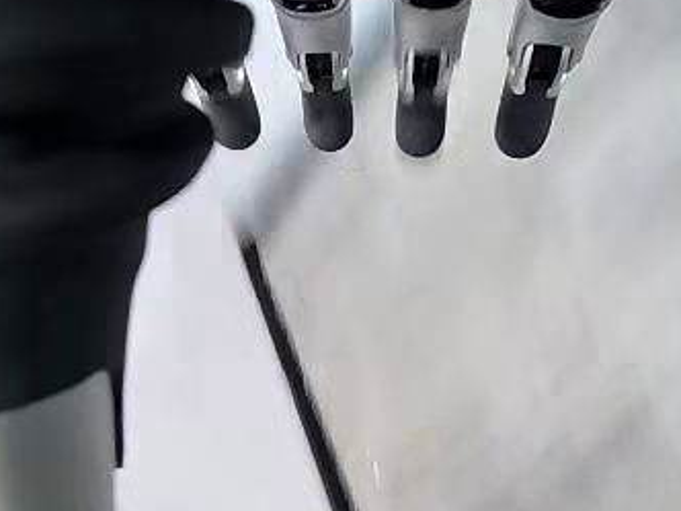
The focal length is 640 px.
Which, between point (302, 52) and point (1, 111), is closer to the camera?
point (1, 111)

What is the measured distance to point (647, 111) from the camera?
732mm

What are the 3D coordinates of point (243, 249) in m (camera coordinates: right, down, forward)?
(-0.181, -0.010, 1.224)

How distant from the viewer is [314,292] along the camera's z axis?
3.706 feet

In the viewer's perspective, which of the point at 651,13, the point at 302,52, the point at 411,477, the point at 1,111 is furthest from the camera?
the point at 411,477

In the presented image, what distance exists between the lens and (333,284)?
3.598ft

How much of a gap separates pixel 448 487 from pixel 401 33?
0.753 metres

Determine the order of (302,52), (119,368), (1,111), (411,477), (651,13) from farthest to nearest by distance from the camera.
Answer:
(411,477)
(651,13)
(302,52)
(119,368)
(1,111)

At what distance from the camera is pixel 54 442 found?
7.0cm

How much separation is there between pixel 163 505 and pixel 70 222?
2.477 feet

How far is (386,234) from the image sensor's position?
1019 mm

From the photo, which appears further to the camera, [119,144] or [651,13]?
[651,13]

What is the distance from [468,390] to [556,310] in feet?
0.519

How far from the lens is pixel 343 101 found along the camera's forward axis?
0.178 meters

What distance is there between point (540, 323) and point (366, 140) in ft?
1.584

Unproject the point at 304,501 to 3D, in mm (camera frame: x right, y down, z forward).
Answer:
(-48, 333, 862)

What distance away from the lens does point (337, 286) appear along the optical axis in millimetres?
1085

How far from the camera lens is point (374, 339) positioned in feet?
3.234

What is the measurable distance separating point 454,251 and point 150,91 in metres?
0.858

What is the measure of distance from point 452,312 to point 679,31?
425mm

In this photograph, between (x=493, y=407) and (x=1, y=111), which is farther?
(x=493, y=407)

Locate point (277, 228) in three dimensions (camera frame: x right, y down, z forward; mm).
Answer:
(-120, -51, 1267)

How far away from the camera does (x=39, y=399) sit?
0.067 m
